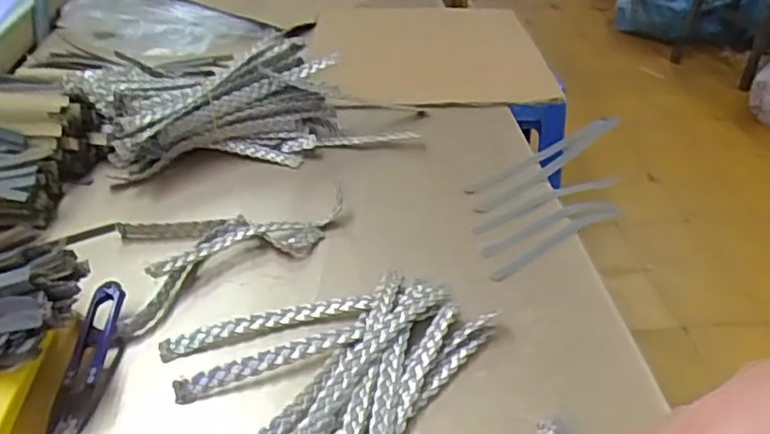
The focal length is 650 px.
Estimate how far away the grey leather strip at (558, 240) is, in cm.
48.8
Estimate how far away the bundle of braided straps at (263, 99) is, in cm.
58.9
